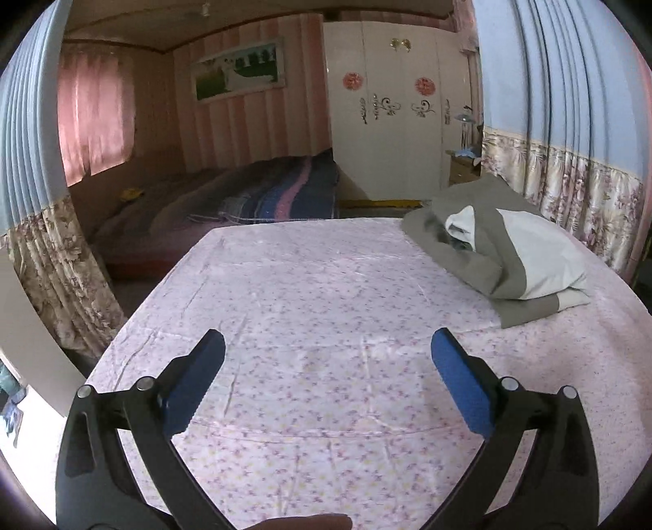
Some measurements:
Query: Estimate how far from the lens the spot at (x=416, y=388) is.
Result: 217 mm
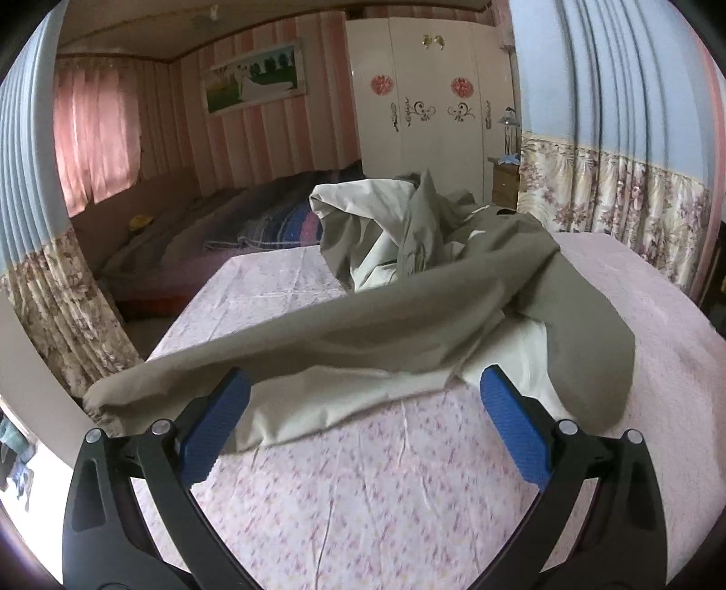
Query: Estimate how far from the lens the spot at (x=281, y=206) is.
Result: 1749 mm
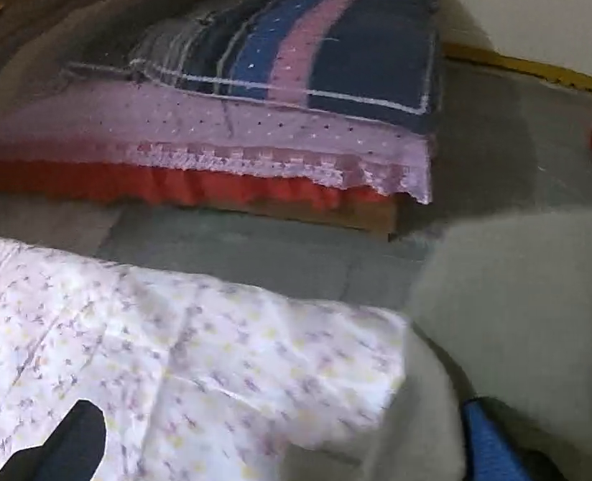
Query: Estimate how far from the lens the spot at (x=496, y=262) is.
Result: 121 mm
